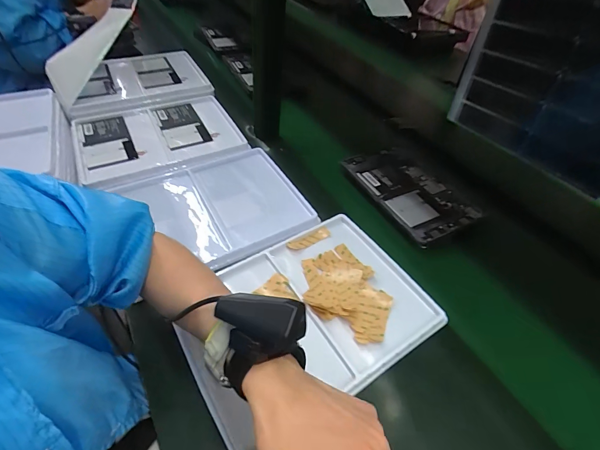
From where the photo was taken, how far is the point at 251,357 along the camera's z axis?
0.240m

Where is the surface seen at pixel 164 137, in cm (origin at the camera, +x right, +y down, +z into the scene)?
(-29.8, -19.3, 72.9)

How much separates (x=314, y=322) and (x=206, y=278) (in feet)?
0.558

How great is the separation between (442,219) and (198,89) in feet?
2.214

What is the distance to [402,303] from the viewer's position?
0.482m

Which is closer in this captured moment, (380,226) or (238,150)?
(380,226)

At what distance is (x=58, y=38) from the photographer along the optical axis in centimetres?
91.6

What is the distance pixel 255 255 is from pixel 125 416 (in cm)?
26.6

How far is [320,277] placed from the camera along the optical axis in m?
0.509

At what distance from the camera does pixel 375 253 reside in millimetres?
534

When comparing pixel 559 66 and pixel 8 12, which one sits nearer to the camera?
pixel 559 66

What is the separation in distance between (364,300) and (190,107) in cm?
63.9

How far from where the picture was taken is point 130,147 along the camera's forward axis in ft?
2.295

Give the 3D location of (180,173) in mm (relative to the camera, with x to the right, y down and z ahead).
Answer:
(-238, -102, 656)

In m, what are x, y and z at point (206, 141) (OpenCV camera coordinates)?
(-0.206, -0.185, 0.733)

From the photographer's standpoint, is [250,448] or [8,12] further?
[8,12]

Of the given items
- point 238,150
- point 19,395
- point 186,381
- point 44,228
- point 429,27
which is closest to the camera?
point 19,395

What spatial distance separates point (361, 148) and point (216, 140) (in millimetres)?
331

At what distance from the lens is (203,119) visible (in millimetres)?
791

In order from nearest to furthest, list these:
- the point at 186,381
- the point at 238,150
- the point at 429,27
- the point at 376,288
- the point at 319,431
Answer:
the point at 319,431 → the point at 186,381 → the point at 376,288 → the point at 238,150 → the point at 429,27

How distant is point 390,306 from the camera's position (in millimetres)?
477

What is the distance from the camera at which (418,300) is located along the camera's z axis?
483mm

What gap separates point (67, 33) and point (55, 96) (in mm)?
310
